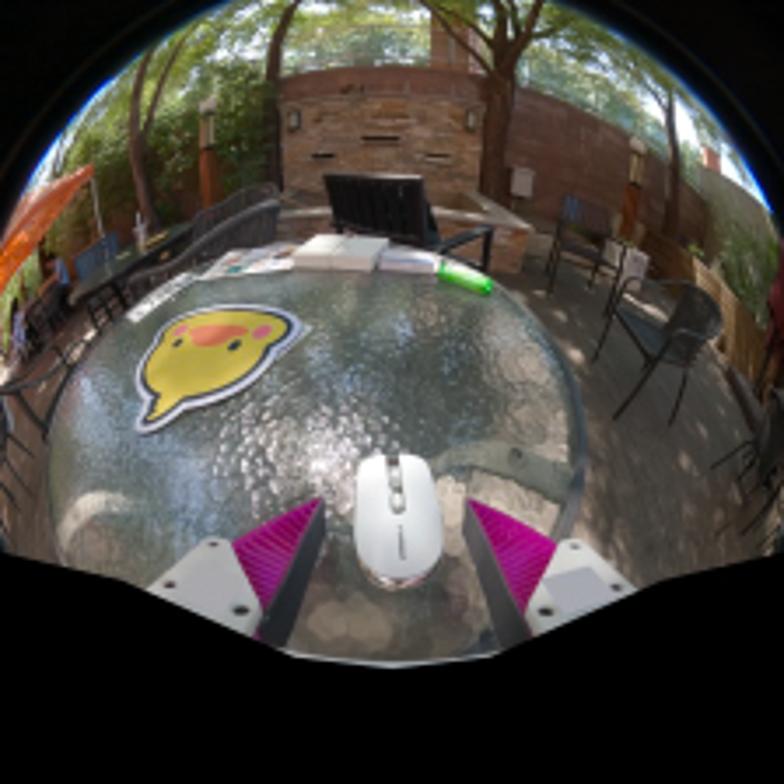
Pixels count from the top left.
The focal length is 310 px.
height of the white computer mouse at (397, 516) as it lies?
25 millimetres
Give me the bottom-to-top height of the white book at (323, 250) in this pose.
26 millimetres
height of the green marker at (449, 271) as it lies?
16 millimetres
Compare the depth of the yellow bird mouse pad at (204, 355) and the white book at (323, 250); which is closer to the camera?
the yellow bird mouse pad
